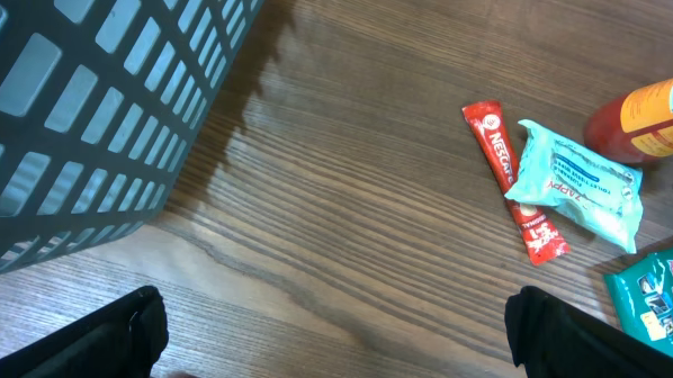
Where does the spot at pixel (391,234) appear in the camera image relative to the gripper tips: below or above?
above
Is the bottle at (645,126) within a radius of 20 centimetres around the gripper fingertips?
no
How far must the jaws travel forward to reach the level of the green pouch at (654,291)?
0.167 metres
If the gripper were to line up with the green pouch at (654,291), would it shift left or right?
right
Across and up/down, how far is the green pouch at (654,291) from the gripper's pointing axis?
right 0.269 metres, then down 0.155 metres
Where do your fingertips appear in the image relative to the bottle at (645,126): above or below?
below
